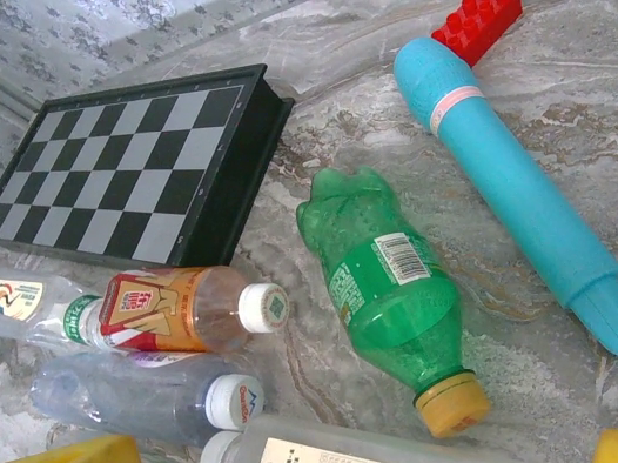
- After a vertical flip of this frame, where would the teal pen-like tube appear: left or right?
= right
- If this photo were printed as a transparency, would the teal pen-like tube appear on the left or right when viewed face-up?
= right
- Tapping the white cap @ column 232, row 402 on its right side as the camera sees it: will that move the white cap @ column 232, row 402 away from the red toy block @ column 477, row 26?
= yes
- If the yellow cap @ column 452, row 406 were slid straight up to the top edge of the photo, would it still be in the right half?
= yes
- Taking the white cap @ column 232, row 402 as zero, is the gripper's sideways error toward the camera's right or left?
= right
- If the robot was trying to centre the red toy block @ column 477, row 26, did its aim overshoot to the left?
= yes
